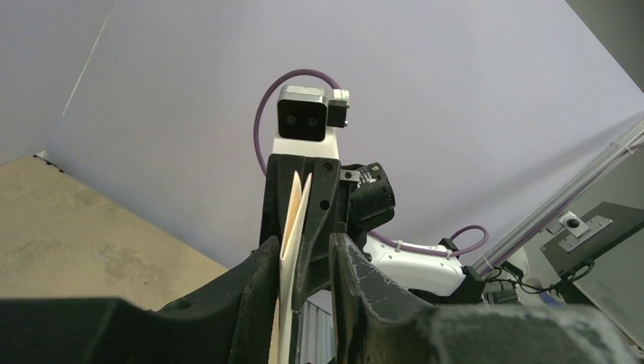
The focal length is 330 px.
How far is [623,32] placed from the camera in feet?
6.66

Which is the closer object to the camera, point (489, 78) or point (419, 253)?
point (419, 253)

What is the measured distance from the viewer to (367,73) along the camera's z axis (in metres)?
0.69

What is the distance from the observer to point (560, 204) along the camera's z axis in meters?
0.79

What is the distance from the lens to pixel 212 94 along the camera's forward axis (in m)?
0.71

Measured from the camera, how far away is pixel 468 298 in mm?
485

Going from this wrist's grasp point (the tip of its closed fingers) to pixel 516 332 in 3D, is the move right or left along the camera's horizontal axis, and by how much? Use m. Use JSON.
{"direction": "right", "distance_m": 0.027}

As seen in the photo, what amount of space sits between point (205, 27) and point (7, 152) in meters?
0.47

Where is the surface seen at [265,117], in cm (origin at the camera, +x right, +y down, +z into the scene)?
(-13.7, -15.0, 72.3)

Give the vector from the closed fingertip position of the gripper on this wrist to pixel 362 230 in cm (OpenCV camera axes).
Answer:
(5.0, 2.9, 23.6)

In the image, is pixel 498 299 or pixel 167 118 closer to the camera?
pixel 167 118

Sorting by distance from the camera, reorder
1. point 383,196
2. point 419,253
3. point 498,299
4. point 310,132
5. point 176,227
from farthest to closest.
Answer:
point 498,299 > point 176,227 > point 419,253 > point 383,196 > point 310,132

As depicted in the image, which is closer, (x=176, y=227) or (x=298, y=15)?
(x=298, y=15)

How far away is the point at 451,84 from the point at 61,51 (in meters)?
0.77

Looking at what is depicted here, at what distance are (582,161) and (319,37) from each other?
678 mm

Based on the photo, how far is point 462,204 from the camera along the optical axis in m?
0.81

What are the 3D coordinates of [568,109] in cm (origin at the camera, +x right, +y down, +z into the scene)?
(53.5, -16.7, 71.5)

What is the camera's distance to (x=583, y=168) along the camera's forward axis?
0.77 m

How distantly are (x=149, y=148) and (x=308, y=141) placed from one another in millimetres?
611

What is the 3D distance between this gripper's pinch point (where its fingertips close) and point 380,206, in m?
0.22

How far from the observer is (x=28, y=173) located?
66.8cm

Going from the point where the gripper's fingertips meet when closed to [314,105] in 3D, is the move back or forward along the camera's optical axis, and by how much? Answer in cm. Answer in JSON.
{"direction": "forward", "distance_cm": 11.9}

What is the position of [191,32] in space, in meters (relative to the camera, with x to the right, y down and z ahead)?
(-0.276, -0.312, 0.660)

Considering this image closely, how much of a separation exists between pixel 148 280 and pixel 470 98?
2.560 feet

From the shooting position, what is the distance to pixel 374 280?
90mm

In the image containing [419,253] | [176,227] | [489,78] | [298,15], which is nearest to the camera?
[419,253]

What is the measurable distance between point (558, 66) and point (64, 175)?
109.9 cm
